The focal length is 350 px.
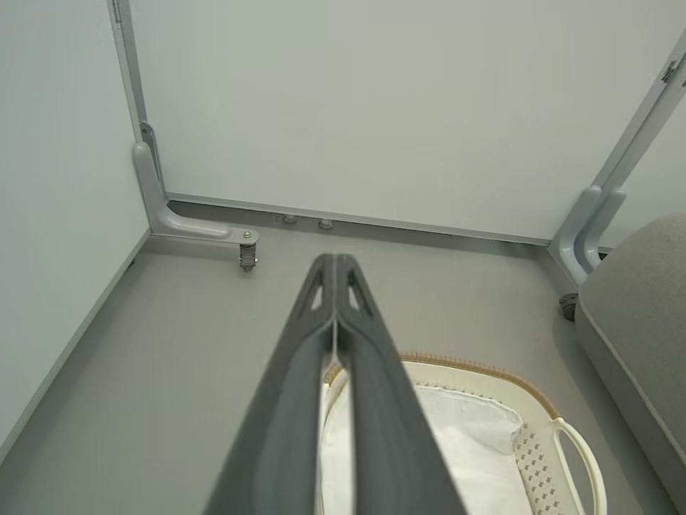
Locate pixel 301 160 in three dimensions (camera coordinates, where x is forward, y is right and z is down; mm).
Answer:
(729, -87, -206)

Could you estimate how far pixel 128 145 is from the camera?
543 mm

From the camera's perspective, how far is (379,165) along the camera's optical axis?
741 mm

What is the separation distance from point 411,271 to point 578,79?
19.38 inches

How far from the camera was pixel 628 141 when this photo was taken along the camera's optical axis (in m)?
0.72

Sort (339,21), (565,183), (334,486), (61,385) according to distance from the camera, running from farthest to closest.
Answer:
(565,183) > (339,21) > (61,385) > (334,486)

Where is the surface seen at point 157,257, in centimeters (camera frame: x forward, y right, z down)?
(72.8, -39.8, -0.1)

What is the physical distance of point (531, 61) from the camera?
2.032ft

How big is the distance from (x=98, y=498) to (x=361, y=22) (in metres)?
0.79

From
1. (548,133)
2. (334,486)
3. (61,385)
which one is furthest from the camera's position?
(548,133)

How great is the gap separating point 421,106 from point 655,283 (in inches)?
18.74

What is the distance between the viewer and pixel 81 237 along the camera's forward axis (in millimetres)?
459

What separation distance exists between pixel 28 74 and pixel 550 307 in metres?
0.98

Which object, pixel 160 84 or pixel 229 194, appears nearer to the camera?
pixel 160 84

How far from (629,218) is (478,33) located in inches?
23.85

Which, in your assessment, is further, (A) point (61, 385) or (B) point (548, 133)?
(B) point (548, 133)

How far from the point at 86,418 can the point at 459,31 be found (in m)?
0.85

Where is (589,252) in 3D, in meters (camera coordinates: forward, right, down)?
(0.870, 0.606, -0.012)

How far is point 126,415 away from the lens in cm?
48.9

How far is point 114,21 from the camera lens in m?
0.45

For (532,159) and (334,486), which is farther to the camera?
(532,159)

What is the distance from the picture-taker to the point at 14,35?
298 mm

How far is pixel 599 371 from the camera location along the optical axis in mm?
629
